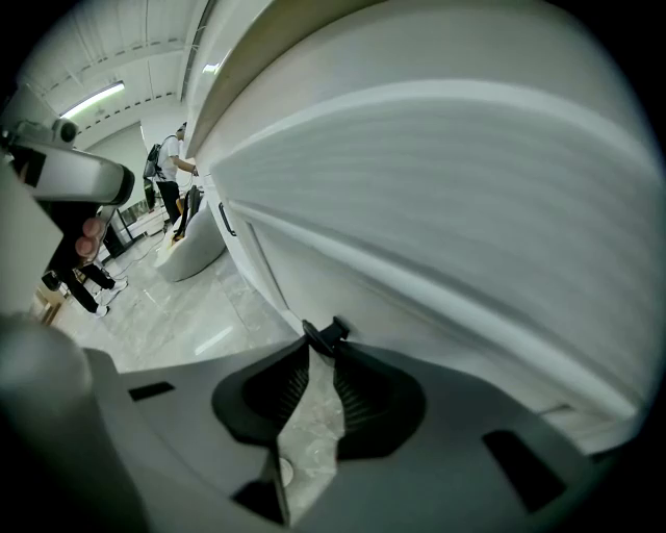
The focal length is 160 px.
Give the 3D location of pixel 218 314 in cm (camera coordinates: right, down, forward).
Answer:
(-63.5, 27.5, 77.3)

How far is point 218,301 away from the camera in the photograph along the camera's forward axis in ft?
2.758

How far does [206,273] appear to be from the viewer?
105.6cm

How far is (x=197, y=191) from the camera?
100.1 centimetres

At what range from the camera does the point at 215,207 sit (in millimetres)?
480

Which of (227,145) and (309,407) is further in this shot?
(309,407)

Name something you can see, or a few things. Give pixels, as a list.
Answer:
- small black handle (326, 335)

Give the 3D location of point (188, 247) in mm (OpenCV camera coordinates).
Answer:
(-1017, -145, 915)

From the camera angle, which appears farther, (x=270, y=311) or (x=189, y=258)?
(x=189, y=258)

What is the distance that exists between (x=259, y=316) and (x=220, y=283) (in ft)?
1.540

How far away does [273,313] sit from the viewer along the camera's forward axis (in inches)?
28.96

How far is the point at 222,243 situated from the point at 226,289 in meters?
0.481

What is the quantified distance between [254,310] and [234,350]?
8.71 inches

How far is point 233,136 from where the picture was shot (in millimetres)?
180

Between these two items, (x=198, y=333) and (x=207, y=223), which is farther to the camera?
(x=207, y=223)

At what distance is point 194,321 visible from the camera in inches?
29.77

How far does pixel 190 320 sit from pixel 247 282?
1.503 feet

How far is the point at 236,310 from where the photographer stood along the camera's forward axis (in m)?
0.778
